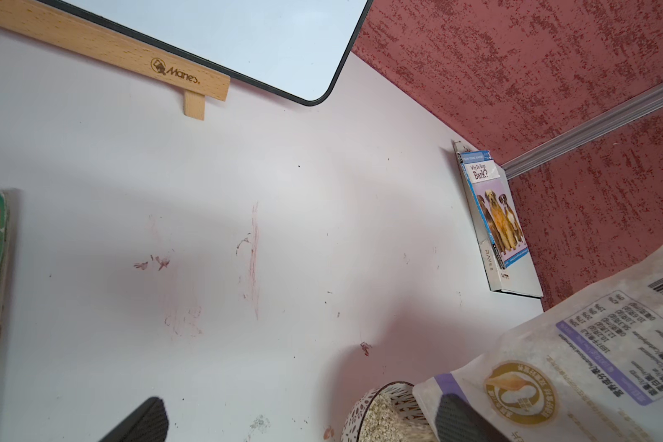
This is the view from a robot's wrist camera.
If this photo were printed on thin paper, held up to a light and viewed from the back, on which side would the wooden stand at pixel x=27, y=17 be: right or left?
[a] right
[b] left
Answer: a
Imagine arms parked at each side of the frame. Which arm, left or right, would need to stretch more to reach the wooden stand at pixel x=27, y=17?
[a] left
[b] right
Answer: b
